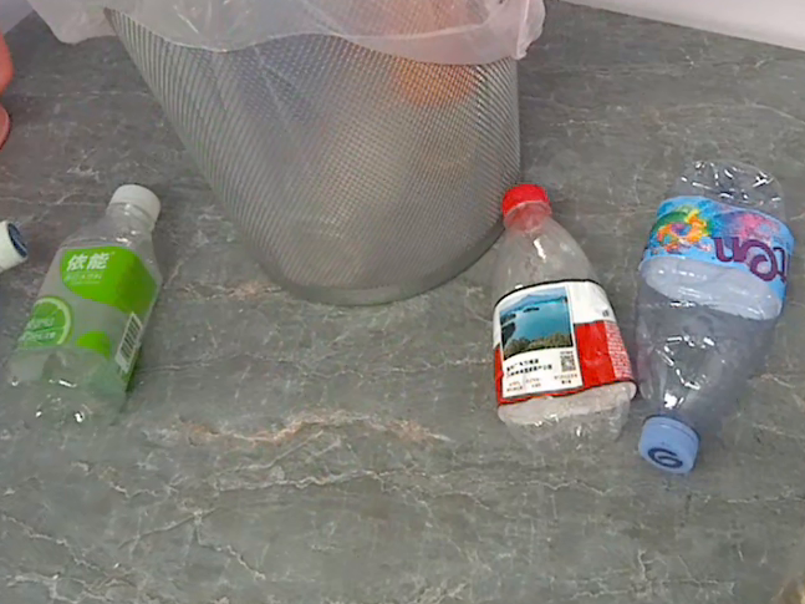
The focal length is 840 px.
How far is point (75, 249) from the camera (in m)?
0.547
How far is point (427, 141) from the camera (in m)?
0.474
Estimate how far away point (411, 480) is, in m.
0.488
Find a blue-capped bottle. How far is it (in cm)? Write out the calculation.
Location: (714, 265)
Endpoints: (635, 306), (774, 329)
Apparent span = sqrt((774 - 635)**2 + (329 - 306)**2) = 141 px
Real span ~ 8.3 cm
Depth = focal length * real span / apparent span = 840 * 8.3 / 141 = 49.4 cm
